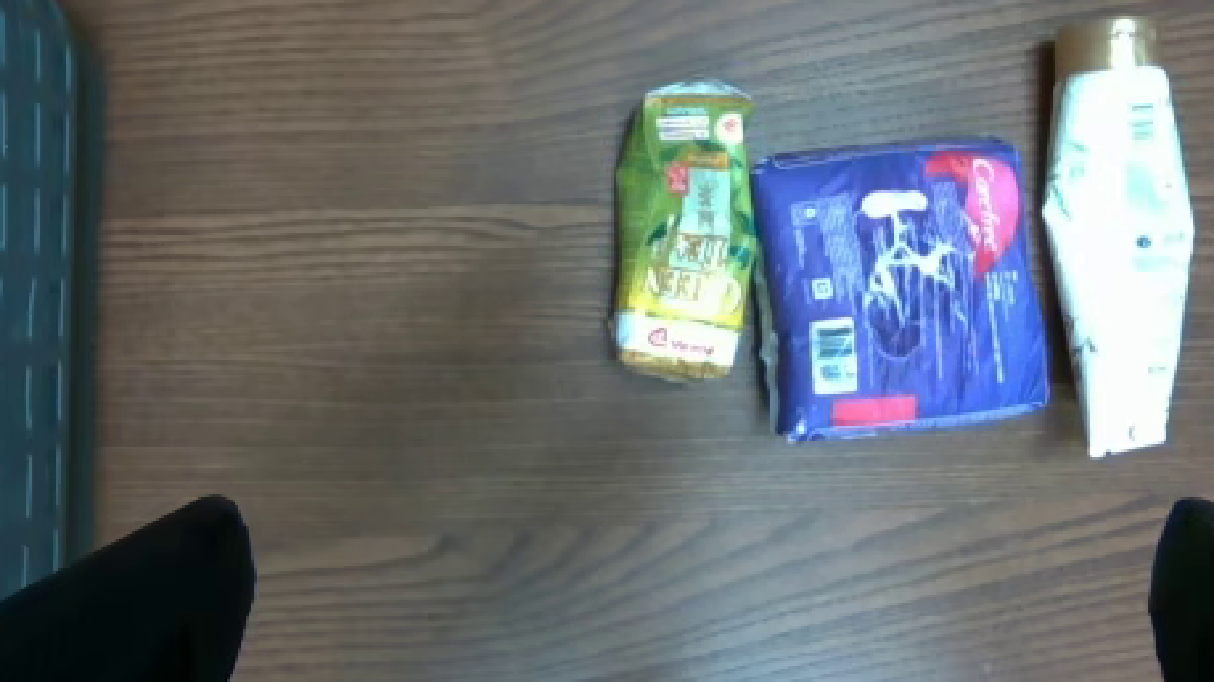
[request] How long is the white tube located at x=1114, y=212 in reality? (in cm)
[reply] 20.4 cm
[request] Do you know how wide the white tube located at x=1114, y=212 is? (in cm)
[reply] 6.6 cm
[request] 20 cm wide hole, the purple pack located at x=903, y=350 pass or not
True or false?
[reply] True
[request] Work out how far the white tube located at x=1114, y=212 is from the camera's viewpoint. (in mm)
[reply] 412 mm
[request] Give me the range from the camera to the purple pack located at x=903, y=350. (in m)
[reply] 0.377 m
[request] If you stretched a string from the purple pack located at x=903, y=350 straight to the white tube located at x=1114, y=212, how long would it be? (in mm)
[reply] 132 mm
